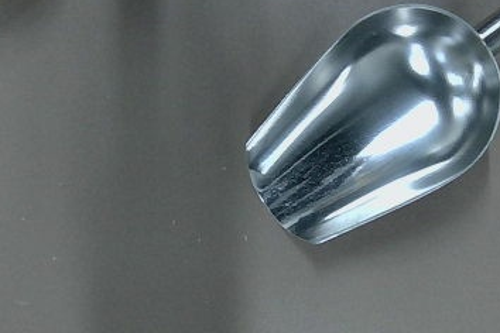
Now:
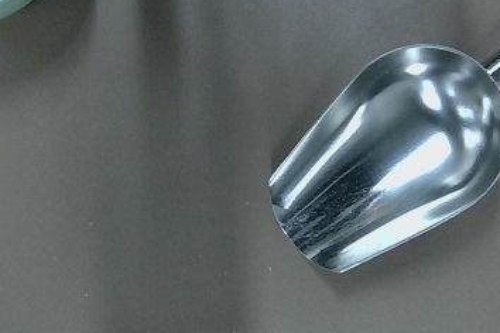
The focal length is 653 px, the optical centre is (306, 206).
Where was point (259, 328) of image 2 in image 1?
[232, 298]
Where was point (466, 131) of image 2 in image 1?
[455, 100]
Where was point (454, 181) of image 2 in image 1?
[441, 151]
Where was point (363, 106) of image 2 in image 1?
[348, 69]
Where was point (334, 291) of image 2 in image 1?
[311, 263]
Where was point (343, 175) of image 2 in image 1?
[325, 141]
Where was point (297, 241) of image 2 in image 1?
[274, 210]
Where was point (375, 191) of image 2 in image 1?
[357, 159]
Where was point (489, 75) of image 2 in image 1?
[481, 40]
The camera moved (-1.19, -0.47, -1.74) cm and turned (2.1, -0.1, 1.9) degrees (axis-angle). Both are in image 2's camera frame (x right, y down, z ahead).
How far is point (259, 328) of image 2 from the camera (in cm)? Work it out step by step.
Match in image 1: (232, 298)
Lens distortion: small
Without the rotation = (232, 298) rotated by (-2.1, 0.1, -1.9) degrees = (236, 325)
Parallax in x = 236 - 259 = -23 px
Pixels from centre = 236 - 306 = -70 px
Depth = (focal length * move right - pixels from centre * move ahead) / parallax = (653 * (-1.19) - (-70) * (-1.74)) / (-23) = (-777.07 - 121.8) / (-23) = -898.87 / (-23) = 39.1 cm
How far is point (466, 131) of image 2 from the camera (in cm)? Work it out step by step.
Match in image 1: (455, 100)
Lens distortion: small
Without the rotation = (455, 100) rotated by (-2.1, 0.1, -1.9) degrees = (452, 120)
Parallax in x = 452 - 466 = -14 px
Pixels from centre = 452 - 306 = 146 px
Depth = (focal length * move right - pixels from centre * move ahead) / parallax = (653 * (-1.19) - 146 * (-1.74)) / (-14) = (-777.07 - (-254.04)) / (-14) = -523.03 / (-14) = 37.4 cm
